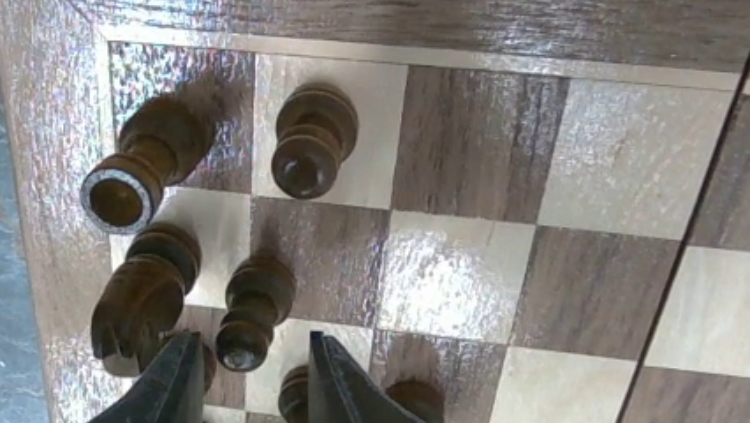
Question: How far off is the dark pawn located at [316, 117] from whoever took this picture in centimeters? Answer in a sentence.
Answer: The scene depth at the dark pawn located at [316, 117] is 14.0 cm.

Question: Does reaching the dark pawn located at [316, 117] mean moving the hand left or right? Answer in a sentence.
Answer: With the gripper as reference, the dark pawn located at [316, 117] sits to the right.

